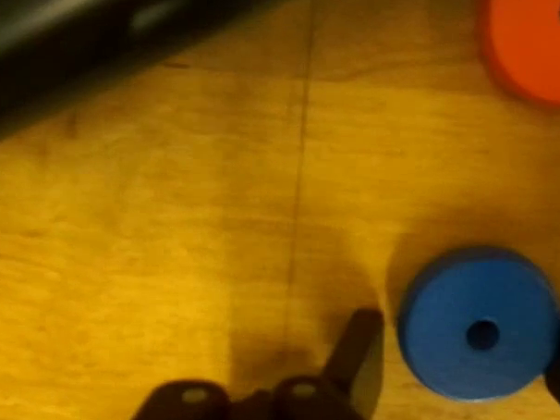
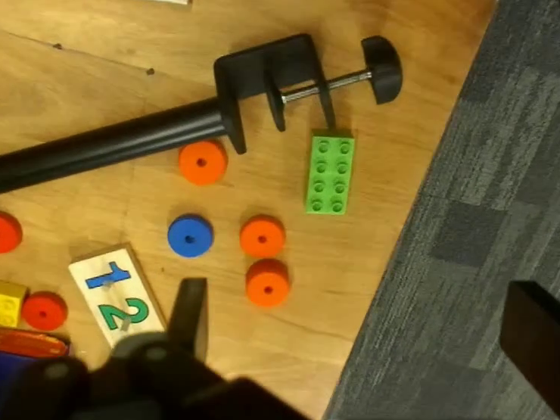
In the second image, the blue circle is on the left.
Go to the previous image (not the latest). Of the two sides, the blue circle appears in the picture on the right.
